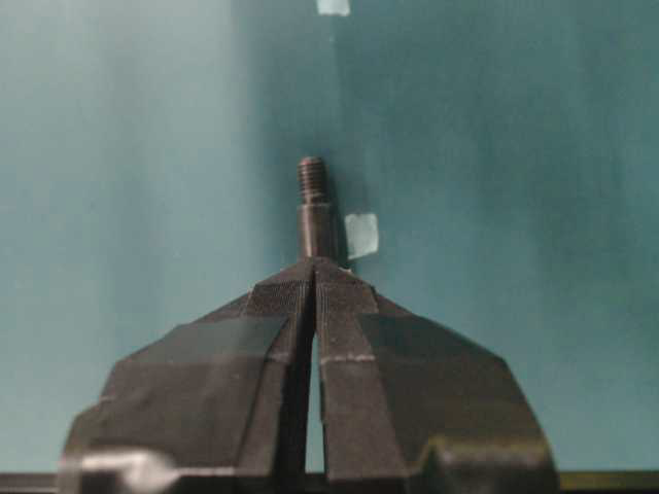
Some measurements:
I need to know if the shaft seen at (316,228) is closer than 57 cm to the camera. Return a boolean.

true

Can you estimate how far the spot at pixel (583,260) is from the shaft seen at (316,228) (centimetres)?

10.4

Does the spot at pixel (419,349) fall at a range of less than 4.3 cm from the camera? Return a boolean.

false

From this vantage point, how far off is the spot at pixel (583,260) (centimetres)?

25.8

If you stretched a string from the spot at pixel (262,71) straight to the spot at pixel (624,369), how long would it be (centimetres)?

18.2

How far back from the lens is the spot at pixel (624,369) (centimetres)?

25.9

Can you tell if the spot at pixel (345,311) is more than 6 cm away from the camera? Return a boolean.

true

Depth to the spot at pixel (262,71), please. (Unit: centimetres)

26.1

